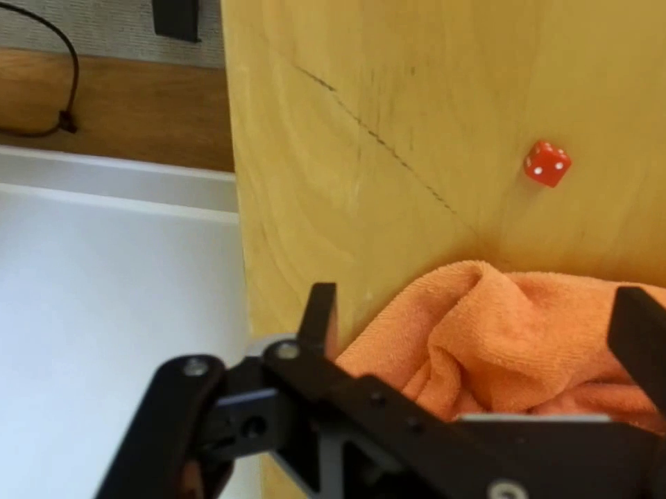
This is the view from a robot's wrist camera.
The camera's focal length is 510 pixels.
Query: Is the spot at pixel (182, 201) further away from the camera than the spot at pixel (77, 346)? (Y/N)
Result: Y.
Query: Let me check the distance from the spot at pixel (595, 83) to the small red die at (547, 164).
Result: 4.1 centimetres.
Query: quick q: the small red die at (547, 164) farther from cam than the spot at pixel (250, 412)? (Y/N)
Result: Y.
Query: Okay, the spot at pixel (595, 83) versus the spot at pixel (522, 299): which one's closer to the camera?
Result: The spot at pixel (595, 83).
